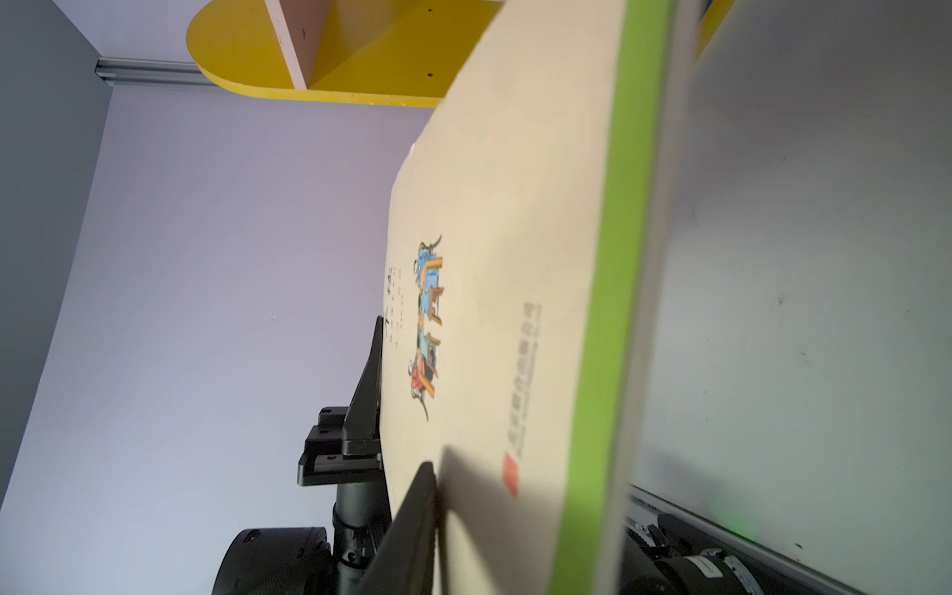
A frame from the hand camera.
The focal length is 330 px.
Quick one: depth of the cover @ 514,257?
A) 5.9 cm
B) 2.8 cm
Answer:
A
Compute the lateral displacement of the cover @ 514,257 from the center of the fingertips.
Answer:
right: 0.8 cm
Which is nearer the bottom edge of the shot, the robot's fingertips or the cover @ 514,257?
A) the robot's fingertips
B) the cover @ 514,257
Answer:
A
